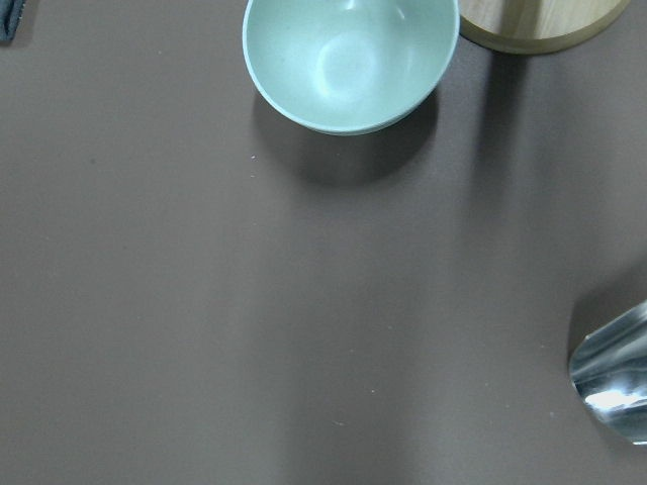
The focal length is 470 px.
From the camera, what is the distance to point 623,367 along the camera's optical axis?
0.284 metres

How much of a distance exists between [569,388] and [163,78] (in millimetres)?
370

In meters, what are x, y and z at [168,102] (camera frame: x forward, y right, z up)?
(0.367, -0.123, 0.109)

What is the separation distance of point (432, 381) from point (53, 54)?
39.7cm

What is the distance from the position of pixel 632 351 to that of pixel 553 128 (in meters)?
0.151

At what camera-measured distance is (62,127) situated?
0.380m

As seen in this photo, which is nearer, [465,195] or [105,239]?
[465,195]

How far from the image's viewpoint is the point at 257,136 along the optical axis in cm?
35.3

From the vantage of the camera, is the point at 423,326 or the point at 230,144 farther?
the point at 230,144

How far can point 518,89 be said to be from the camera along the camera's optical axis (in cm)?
32.5

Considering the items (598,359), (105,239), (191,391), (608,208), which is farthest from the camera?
(105,239)

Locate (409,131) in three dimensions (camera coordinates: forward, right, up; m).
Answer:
(0.335, 0.061, 0.078)

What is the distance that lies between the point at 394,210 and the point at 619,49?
187mm

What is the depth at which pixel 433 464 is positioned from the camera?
1.019 ft

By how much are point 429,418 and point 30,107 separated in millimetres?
397

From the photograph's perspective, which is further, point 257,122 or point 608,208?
point 257,122

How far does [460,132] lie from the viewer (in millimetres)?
329

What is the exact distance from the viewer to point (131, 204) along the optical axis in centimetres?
36.4

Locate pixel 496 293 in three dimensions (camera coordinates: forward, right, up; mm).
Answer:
(314, 116, -35)

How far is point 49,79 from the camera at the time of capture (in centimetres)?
38.7

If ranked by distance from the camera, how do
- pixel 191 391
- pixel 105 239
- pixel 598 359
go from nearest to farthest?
pixel 598 359, pixel 191 391, pixel 105 239

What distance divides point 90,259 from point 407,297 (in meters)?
0.245

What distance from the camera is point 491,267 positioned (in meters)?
0.317
